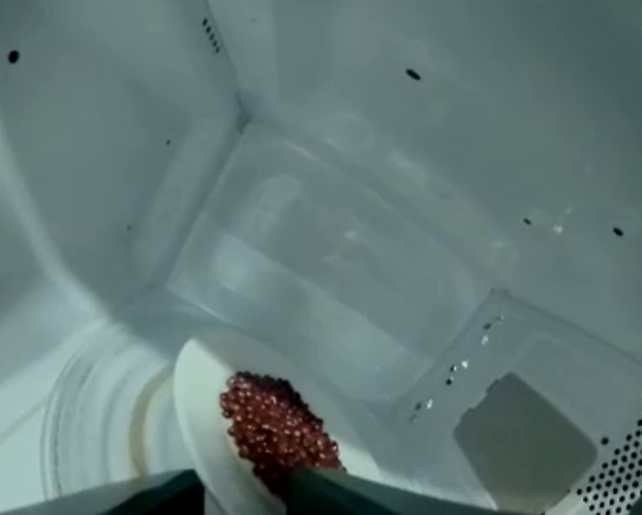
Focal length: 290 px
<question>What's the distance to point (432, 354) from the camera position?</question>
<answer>29.2 cm.</answer>
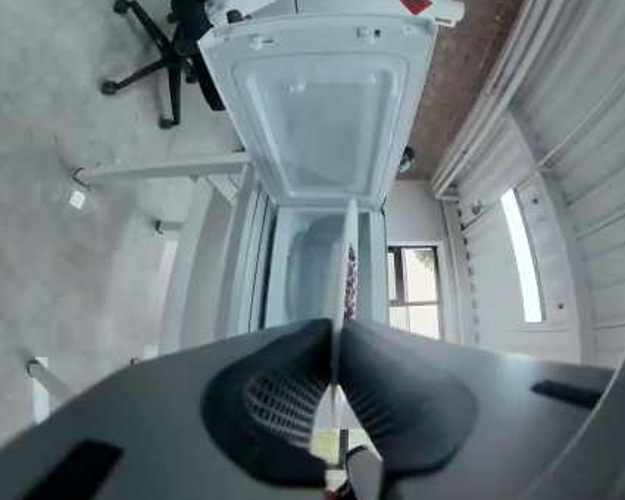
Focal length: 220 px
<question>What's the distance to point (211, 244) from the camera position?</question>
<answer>57.1 cm.</answer>
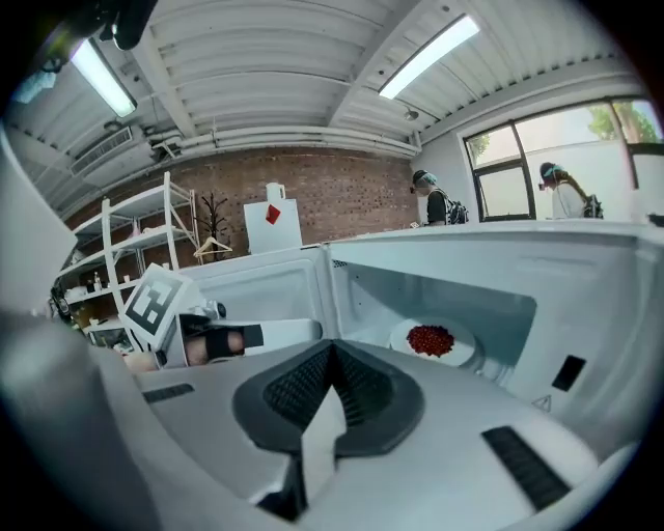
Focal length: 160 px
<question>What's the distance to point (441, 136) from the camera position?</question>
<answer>178.9 cm.</answer>
